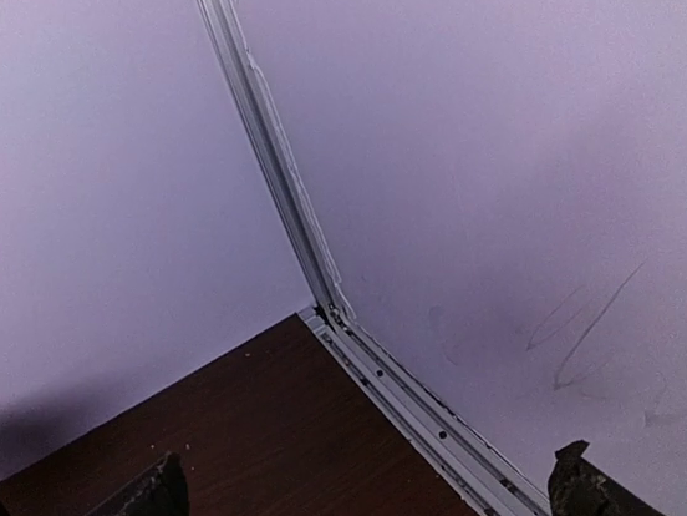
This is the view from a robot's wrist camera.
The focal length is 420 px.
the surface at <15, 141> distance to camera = 14.7 inches
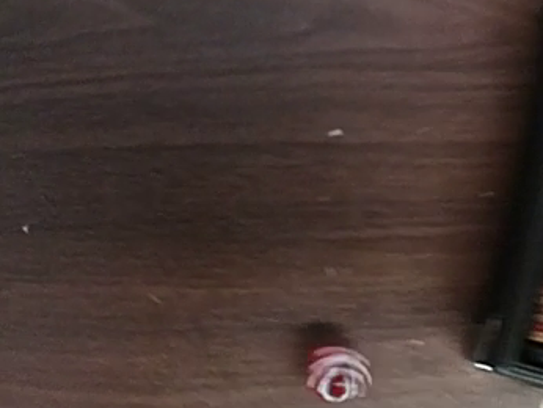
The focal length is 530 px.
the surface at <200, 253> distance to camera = 7.9 inches
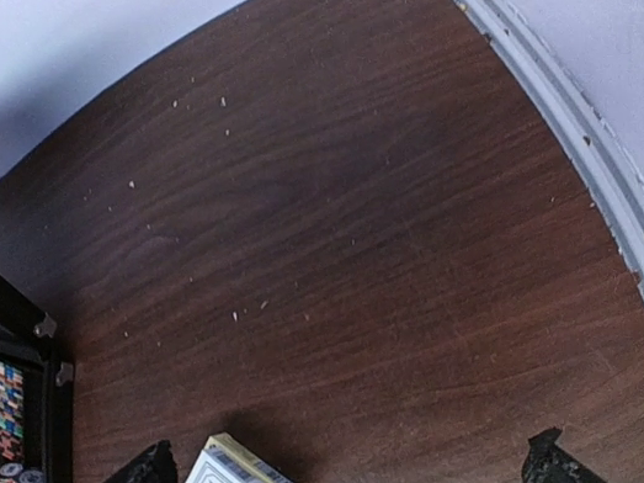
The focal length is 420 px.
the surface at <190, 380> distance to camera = 11.0 inches
